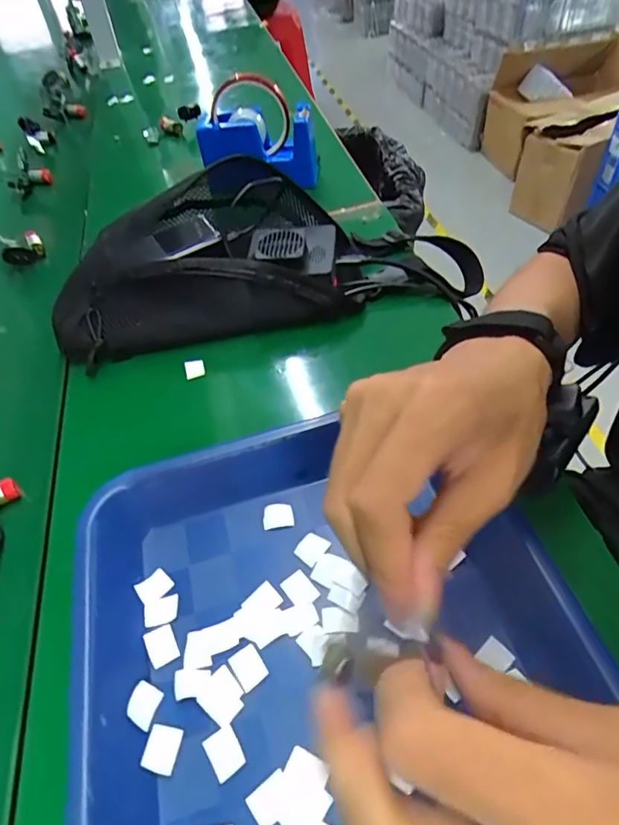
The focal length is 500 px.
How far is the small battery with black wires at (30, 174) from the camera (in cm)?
67.1
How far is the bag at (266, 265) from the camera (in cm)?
48.1
